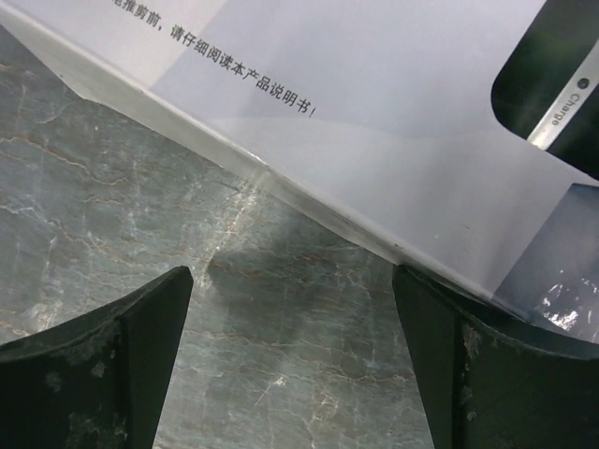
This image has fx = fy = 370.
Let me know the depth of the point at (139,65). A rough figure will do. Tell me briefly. Close to 10 centimetres.
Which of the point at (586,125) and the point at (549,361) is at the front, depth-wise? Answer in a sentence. The point at (549,361) is the nearer one.
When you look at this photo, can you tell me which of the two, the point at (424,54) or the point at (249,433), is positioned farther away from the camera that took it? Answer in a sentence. The point at (249,433) is further.
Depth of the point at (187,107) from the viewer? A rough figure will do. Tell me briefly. Roughly 10 centimetres.
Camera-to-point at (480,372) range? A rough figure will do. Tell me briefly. Close to 8 centimetres.
